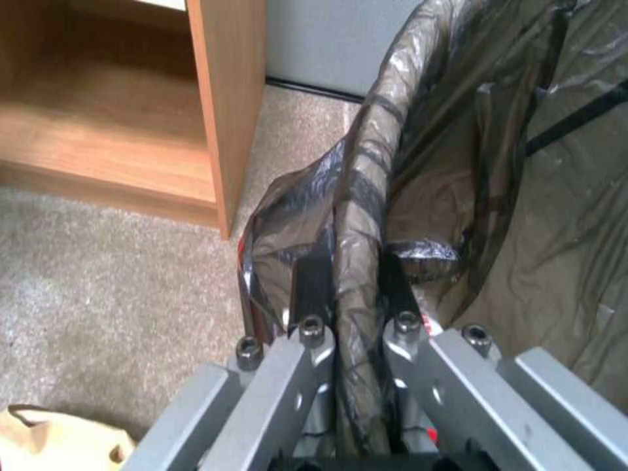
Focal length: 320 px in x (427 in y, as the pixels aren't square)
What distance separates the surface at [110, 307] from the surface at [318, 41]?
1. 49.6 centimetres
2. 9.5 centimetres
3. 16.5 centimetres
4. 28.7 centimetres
1
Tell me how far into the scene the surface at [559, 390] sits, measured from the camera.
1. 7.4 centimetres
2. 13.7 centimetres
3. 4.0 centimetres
1
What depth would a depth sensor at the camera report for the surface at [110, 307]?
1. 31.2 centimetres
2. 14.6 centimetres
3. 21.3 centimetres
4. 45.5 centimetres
4
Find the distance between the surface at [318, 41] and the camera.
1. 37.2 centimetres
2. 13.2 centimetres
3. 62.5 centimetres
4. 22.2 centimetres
3
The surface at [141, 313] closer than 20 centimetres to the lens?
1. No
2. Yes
1
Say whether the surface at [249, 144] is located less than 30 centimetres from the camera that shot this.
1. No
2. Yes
1
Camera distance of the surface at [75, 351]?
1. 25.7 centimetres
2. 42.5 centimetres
2
